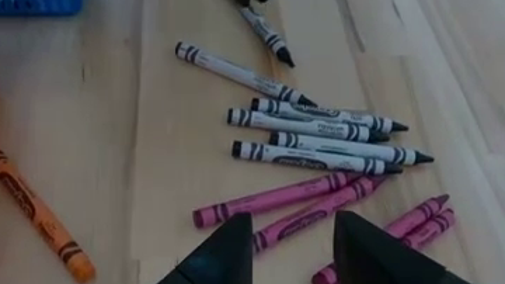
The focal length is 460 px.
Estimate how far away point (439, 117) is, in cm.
28.2
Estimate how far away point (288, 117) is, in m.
0.255
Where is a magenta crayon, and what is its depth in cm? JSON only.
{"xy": [275, 198], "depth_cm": 22.0}
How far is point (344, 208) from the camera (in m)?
0.232
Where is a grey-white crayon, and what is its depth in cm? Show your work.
Position in the image: (250, 151)
Edges: (232, 149), (400, 171)
Apparent size = √((400 - 232)² + (171 - 149)²) = 169 px
Physical size ≈ 9.2 cm
Distance = focal length × physical size / apparent size = 460 × 9.2 / 169 = 25.0 cm
